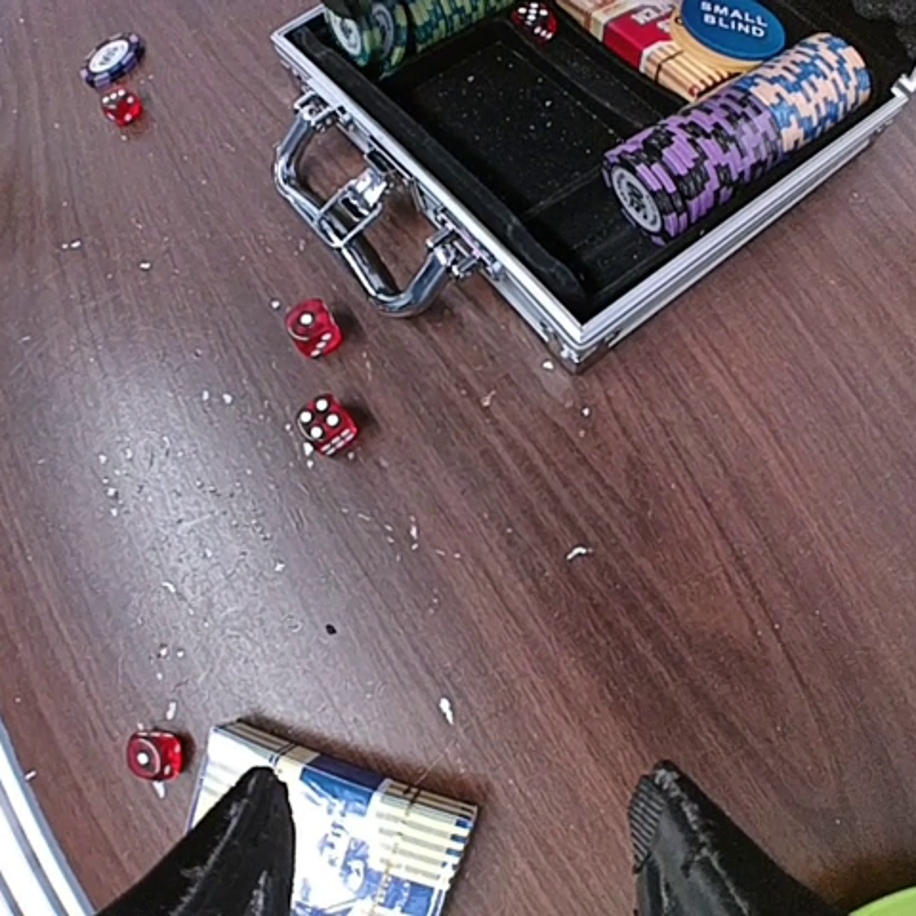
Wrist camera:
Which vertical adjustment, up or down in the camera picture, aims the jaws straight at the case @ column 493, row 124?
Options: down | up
up
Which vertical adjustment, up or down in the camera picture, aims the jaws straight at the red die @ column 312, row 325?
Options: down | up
up
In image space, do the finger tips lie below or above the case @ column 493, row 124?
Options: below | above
below
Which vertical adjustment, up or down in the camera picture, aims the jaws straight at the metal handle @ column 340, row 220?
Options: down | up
up
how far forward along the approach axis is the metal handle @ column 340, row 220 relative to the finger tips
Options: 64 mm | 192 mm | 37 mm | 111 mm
192 mm
